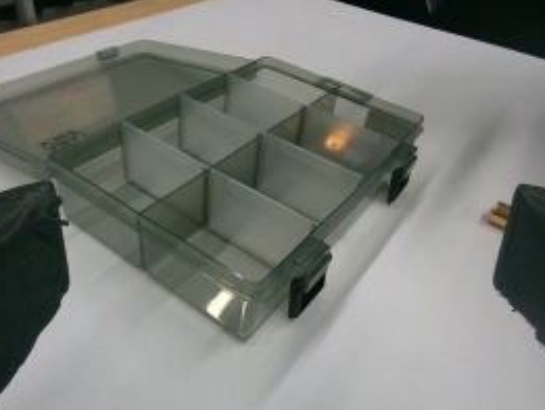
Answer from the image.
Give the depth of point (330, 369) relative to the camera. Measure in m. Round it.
Looks like 0.20 m.
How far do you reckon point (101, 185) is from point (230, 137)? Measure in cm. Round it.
approx 8 cm
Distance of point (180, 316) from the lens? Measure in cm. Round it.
It's about 21 cm away.
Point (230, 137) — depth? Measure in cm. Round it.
Somewhere near 28 cm.
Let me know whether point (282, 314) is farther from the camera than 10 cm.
Yes
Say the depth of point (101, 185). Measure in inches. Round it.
I'd say 10 in.
